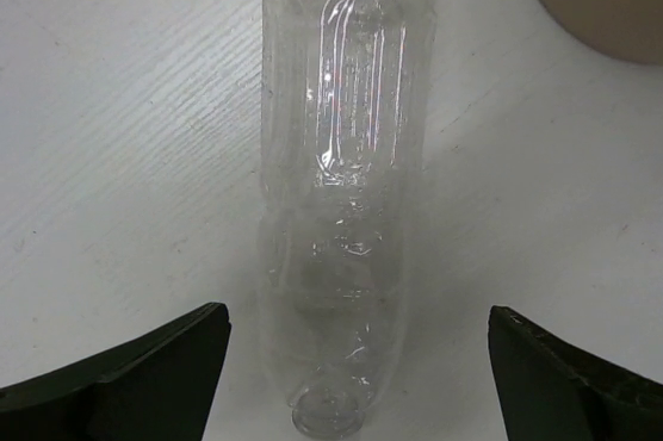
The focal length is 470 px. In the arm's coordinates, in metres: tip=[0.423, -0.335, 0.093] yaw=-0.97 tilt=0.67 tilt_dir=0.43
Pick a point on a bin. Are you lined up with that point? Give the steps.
Bin: pixel (644, 22)
Where the gripper would land if it went straight down: (340, 262)
Gap right in the picture ≈ 0.112 m
Gap up in the picture ≈ 0.099 m
Picture right, in the arm's axes = (cos(yaw), sin(yaw)) = (cos(-0.97), sin(-0.97)) = (0.565, -0.825)
Picture up, in the arm's axes = (-sin(yaw), cos(yaw)) = (0.825, 0.565)
Move = gap right × picture right + gap up × picture up = 0.112 × (0.565, -0.825) + 0.099 × (0.825, 0.565) = (0.145, -0.036) m
Goal = tip + move = (0.423, -0.335) + (0.145, -0.036) = (0.568, -0.371) m
Length of the move = √(0.145² + (-0.036)²) = 0.149 m
Lined up (within 0.02 m)? 0.149 ≥ 0.02, so no
